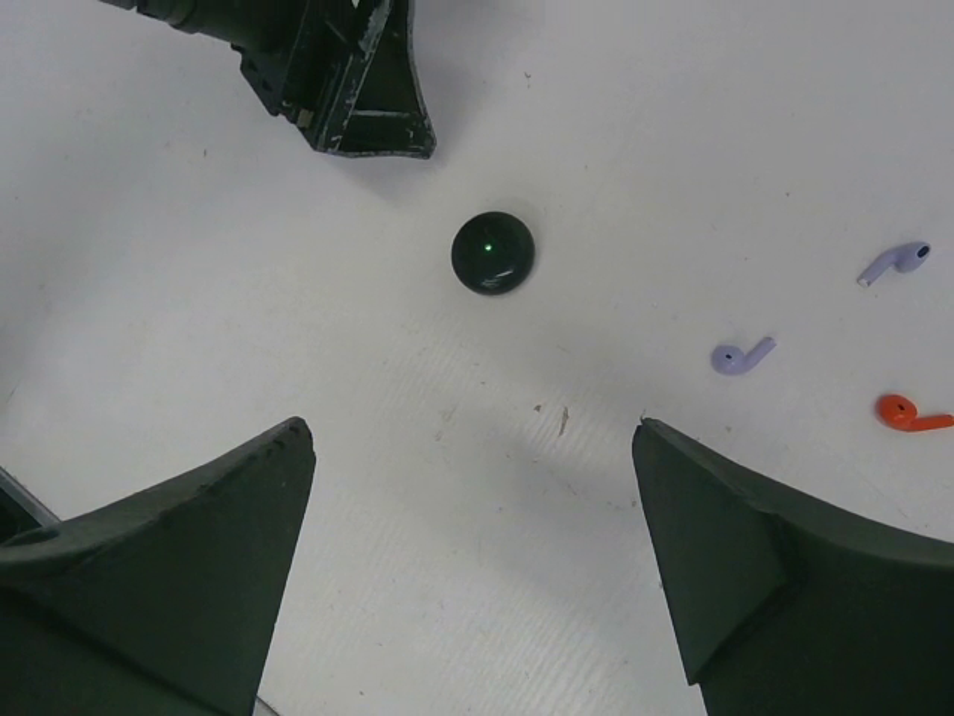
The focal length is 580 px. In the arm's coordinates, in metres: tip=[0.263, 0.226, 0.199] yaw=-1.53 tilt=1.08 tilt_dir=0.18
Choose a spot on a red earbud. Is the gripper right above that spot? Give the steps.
Red earbud: pixel (899, 413)
Where the gripper would land: (558, 452)
Gap right in the picture ≈ 0.167 m
Gap up in the picture ≈ 0.016 m
Picture right, in the arm's axes = (cos(yaw), sin(yaw)) = (cos(-1.53), sin(-1.53)) = (0.041, -0.999)
Picture up, in the arm's axes = (-sin(yaw), cos(yaw)) = (0.999, 0.041)
Move = gap right * picture right + gap up * picture up = 0.167 * (0.041, -0.999) + 0.016 * (0.999, 0.041) = (0.023, -0.166) m
New position = tip + move = (0.263, 0.226) + (0.023, -0.166) = (0.286, 0.060) m
Length of the move = sqrt(0.023^2 + (-0.166)^2) = 0.168 m
Lined up (within 0.02 m)? 0.168 >= 0.02, so no
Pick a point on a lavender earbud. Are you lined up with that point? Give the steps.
Lavender earbud: pixel (731, 361)
Where the gripper would land: (558, 452)
Gap right in the picture ≈ 0.092 m
Gap up in the picture ≈ 0.045 m
Picture right, in the arm's axes = (cos(yaw), sin(yaw)) = (cos(-1.53), sin(-1.53)) = (0.041, -0.999)
Picture up, in the arm's axes = (-sin(yaw), cos(yaw)) = (0.999, 0.041)
Move = gap right * picture right + gap up * picture up = 0.092 * (0.041, -0.999) + 0.045 * (0.999, 0.041) = (0.049, -0.090) m
New position = tip + move = (0.263, 0.226) + (0.049, -0.090) = (0.312, 0.136) m
Length of the move = sqrt(0.049^2 + (-0.090)^2) = 0.102 m
Lined up (within 0.02 m)? 0.102 >= 0.02, so no
